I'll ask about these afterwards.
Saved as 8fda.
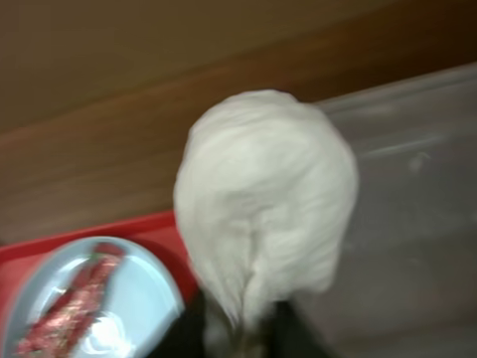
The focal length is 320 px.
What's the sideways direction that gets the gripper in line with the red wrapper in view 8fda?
left
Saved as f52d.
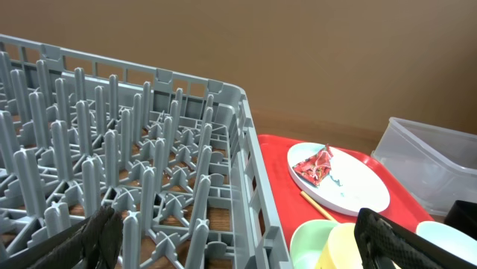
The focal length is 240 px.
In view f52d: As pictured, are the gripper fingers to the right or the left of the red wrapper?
left
